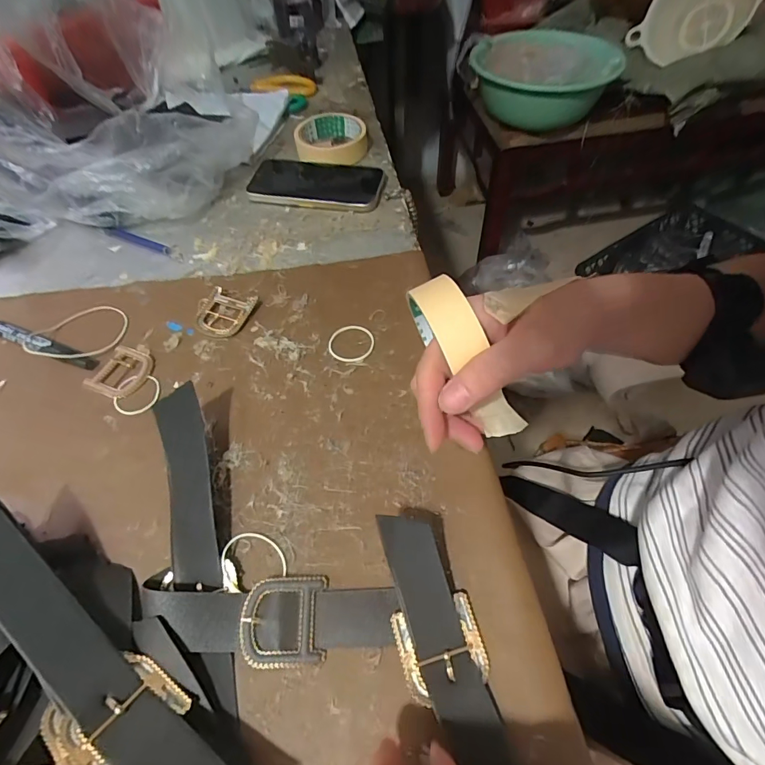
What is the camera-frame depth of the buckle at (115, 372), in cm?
37.3
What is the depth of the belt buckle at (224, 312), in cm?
40.3
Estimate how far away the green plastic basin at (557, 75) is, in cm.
98.9
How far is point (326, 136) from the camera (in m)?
0.550
